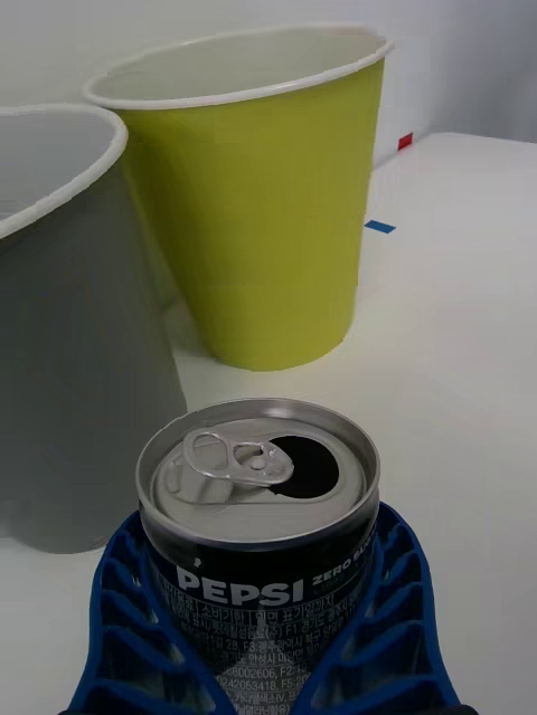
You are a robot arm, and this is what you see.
1. The gray bin @ (67, 336) remains still. In the picture, must the light green bin @ (263, 213) travel down or up to get to it?
Down.
2. Horizontally in the image, is the light green bin @ (263, 213) on the left or the right of the gray bin @ (67, 336)?
Right.
3. If someone dragged the light green bin @ (263, 213) to the gray bin @ (67, 336), would that drag bring the object closer to the camera or farther from it?
Closer.
4. Is the light green bin @ (263, 213) narrower than 0.4 m or not?
Yep.
